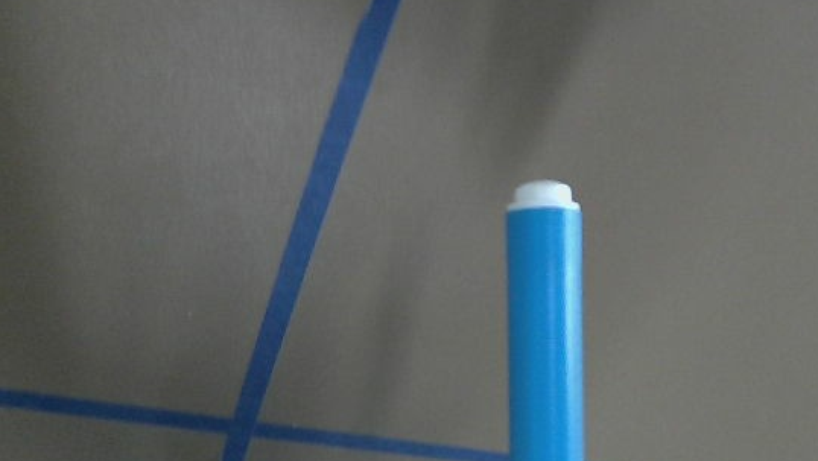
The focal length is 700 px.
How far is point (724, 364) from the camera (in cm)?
35.5
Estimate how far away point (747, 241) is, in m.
0.312
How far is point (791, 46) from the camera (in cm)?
26.3
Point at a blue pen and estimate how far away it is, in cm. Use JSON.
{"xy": [543, 221], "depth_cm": 12.1}
